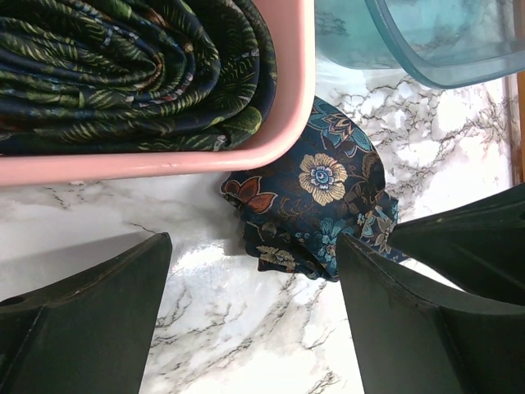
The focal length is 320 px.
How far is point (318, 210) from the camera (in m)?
0.151
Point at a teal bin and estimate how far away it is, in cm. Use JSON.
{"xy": [449, 43], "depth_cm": 31.7}
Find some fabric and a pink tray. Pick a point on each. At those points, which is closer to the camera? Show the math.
Fabric: at (321, 192), depth ≈ 15.2 cm
Pink tray: at (289, 18), depth ≈ 10.2 cm
Compare the depths: 10.2 < 15.2
Closer to the camera: pink tray
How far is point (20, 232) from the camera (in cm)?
12.9
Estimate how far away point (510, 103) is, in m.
0.431
